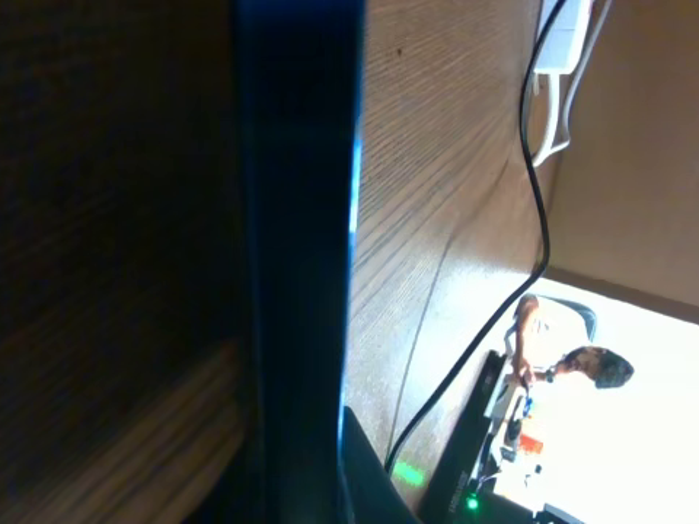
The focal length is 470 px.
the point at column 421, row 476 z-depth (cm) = 39.3
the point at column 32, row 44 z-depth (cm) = 5.8
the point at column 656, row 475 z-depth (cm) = 243.2
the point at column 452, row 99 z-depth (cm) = 21.4
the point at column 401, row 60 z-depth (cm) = 15.8
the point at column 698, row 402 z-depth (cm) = 233.4
